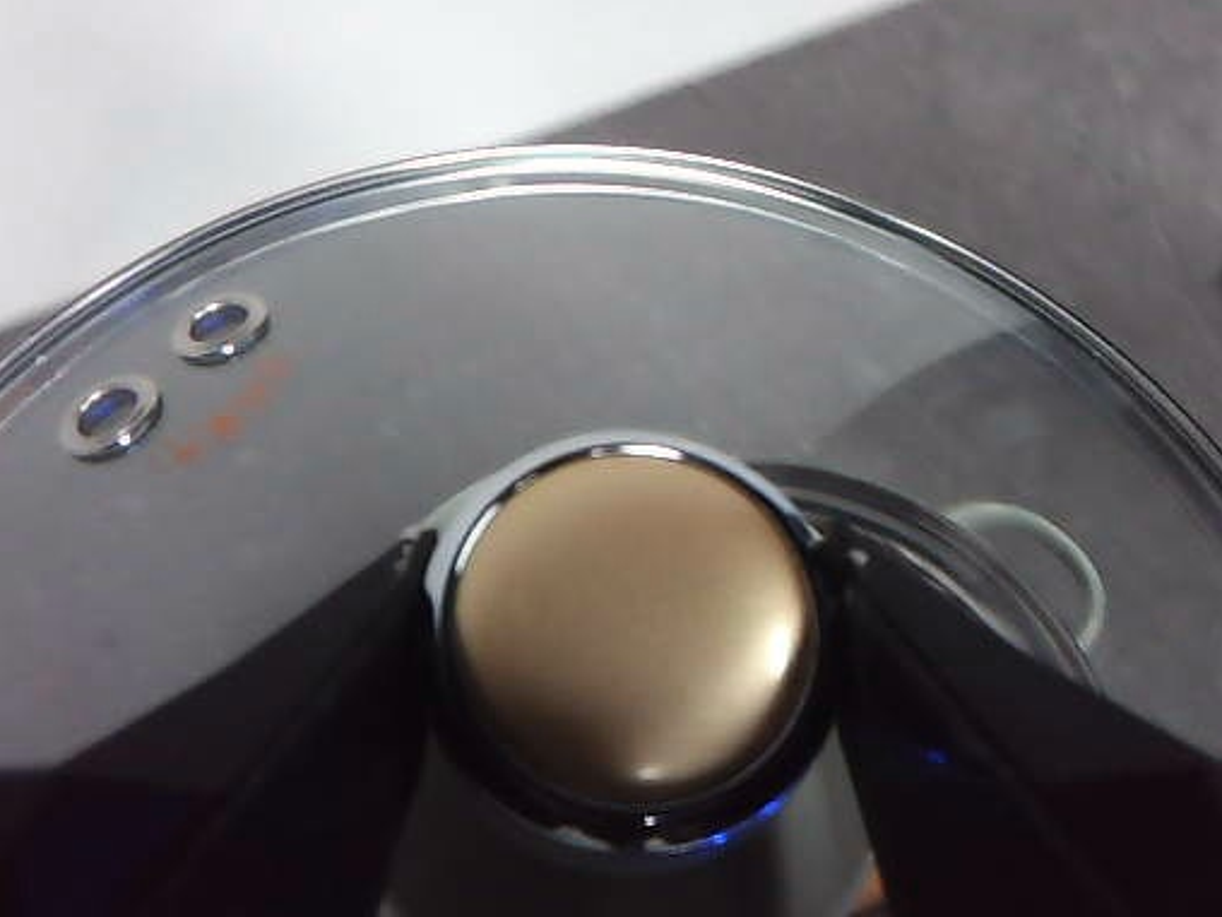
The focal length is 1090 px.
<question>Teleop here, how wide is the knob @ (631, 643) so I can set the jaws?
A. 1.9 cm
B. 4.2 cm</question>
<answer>B.</answer>
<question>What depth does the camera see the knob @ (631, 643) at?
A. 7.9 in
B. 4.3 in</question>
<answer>B.</answer>
